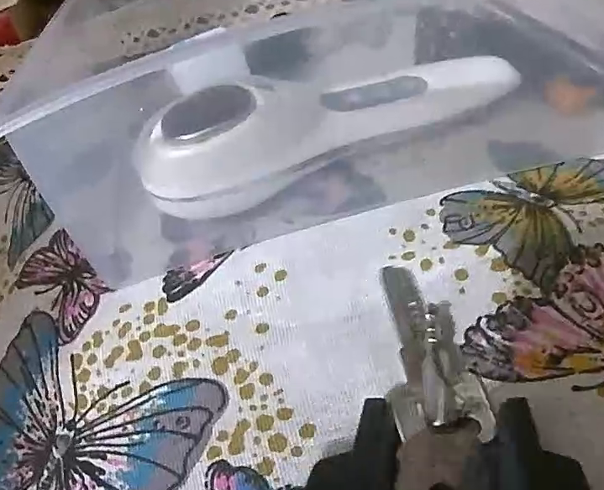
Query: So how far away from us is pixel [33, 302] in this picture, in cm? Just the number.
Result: 17.5
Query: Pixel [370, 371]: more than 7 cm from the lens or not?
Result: yes
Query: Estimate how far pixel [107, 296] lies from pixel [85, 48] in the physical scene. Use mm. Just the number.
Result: 109
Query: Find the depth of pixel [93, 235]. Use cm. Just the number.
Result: 15.4
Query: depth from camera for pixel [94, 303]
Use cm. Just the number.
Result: 16.8
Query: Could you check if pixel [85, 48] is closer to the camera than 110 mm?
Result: no
